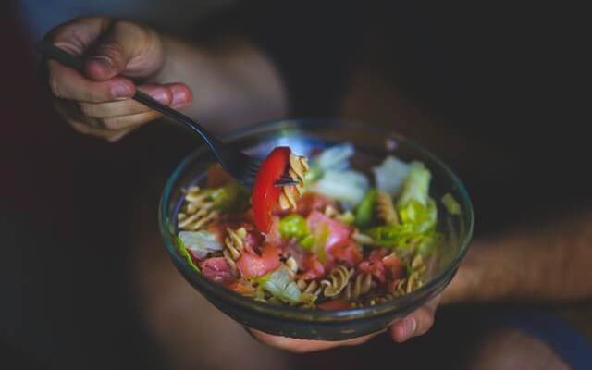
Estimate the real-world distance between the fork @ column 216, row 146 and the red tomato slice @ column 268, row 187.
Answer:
2.1 inches
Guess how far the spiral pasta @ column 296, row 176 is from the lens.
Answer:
22.9 inches
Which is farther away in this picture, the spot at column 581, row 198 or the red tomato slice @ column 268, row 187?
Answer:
The spot at column 581, row 198
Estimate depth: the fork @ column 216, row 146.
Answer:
23.9 inches
